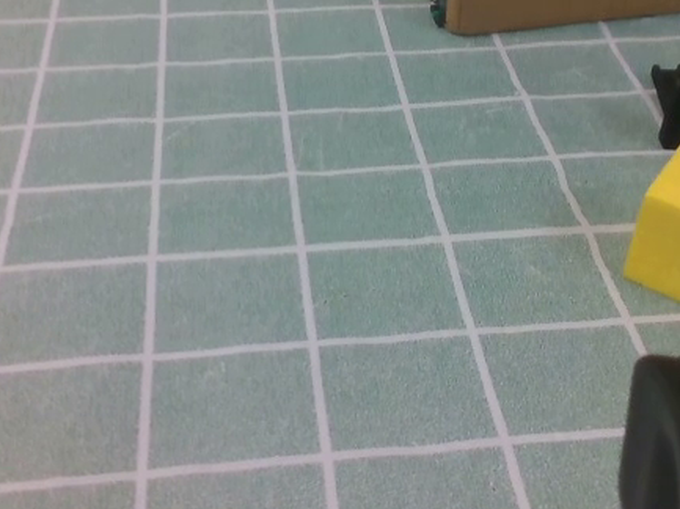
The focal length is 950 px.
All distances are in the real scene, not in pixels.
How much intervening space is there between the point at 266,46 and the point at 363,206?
117 millimetres

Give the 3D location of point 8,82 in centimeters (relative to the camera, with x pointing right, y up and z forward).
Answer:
(-13.9, 7.3, 40.2)

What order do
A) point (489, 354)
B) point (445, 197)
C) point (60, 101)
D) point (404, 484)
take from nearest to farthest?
point (404, 484), point (489, 354), point (445, 197), point (60, 101)

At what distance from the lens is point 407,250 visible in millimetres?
329

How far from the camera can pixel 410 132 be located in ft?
1.244

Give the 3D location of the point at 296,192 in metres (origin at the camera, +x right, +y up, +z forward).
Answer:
(-0.016, 0.023, 0.352)

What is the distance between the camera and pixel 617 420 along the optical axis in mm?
279

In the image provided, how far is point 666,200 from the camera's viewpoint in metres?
0.292

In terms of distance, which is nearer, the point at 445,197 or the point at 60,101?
the point at 445,197

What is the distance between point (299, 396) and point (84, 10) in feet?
0.825

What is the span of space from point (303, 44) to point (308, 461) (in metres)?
0.220

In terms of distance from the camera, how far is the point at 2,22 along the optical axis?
437 mm

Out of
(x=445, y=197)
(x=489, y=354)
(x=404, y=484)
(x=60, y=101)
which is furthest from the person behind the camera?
(x=60, y=101)

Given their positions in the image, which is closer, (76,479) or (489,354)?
(76,479)

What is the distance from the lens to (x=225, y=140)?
0.375 meters

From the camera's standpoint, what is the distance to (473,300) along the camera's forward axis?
0.312 metres

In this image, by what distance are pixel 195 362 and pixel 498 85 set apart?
0.189 m

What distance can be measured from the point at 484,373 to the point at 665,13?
0.236 meters

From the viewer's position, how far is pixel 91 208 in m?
0.345

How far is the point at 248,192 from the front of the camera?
0.352 metres

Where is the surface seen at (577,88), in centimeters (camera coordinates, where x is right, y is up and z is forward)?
(10.0, 7.0, 40.2)

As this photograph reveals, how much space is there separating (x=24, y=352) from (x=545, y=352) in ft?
0.527

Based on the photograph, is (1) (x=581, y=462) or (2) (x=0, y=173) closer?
(1) (x=581, y=462)
